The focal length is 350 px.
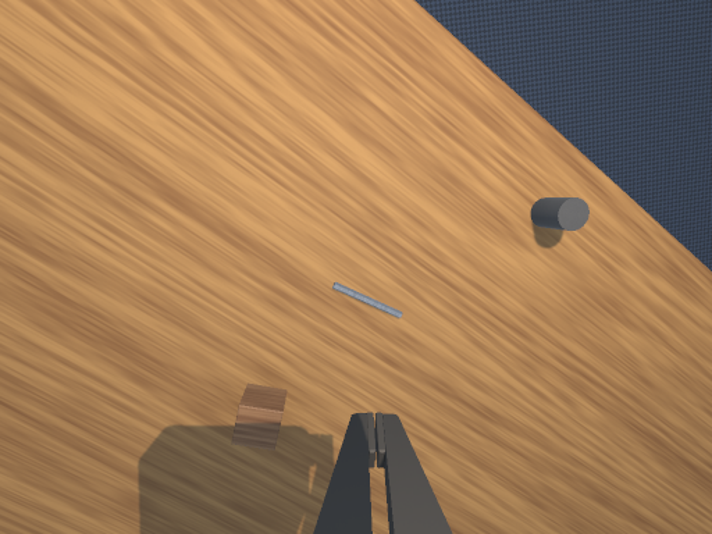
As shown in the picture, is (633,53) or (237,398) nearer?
(237,398)

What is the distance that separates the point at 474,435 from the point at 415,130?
0.812ft

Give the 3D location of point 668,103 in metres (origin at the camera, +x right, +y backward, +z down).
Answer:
(1.033, -1.174, -0.541)

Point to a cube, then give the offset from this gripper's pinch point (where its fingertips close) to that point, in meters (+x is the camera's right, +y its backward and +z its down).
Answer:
(259, 416), offset (-0.072, -0.116, 0.047)

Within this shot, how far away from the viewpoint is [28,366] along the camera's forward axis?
0.251 meters

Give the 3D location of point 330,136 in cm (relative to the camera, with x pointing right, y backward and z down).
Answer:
(-1.7, -24.1, -8.8)

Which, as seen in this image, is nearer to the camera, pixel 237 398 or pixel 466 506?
pixel 237 398

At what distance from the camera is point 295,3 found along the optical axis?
224 millimetres

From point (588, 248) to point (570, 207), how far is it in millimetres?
61

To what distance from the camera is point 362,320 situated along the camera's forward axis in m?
0.267

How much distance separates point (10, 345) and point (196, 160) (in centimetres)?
18.5

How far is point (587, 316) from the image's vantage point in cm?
28.4

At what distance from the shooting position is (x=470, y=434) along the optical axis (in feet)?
0.967

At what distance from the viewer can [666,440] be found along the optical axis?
0.314 m

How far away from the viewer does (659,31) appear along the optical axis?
44.38 inches

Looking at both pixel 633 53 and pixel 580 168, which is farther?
pixel 633 53

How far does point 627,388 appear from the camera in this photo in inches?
11.83

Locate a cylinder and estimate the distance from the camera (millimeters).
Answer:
[561, 213], 233 millimeters

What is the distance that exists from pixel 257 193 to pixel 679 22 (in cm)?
158.4
